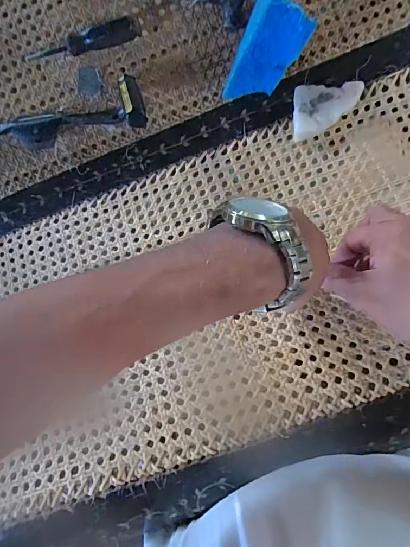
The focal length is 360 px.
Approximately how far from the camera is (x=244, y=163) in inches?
16.20

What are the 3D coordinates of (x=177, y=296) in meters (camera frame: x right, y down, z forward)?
(-0.014, 0.012, 0.183)

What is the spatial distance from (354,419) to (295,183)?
0.239 m

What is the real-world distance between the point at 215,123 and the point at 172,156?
0.061m

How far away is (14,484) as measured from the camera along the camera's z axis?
0.350 metres

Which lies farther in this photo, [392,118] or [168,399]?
[392,118]

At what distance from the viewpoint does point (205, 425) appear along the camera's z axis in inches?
13.00

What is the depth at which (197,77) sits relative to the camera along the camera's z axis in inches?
16.25

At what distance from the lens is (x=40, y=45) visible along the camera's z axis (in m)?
0.413

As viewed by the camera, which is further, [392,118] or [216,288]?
[392,118]

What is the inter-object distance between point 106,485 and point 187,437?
8.8cm

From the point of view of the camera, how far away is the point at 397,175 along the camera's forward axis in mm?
377

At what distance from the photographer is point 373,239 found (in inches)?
11.09

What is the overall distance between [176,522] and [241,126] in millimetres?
421

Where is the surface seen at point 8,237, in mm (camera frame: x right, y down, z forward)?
(-240, -44, 445)

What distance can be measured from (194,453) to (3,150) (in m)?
0.397

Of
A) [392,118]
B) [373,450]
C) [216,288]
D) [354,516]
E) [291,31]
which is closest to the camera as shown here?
[216,288]

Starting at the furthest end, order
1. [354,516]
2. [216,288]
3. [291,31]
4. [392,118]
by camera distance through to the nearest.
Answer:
[392,118] → [291,31] → [354,516] → [216,288]

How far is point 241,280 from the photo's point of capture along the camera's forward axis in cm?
19.4

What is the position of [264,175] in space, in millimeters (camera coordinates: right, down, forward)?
(66, -108, 402)

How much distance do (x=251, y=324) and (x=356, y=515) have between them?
16.7cm

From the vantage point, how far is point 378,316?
26.7cm

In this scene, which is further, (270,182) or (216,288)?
(270,182)
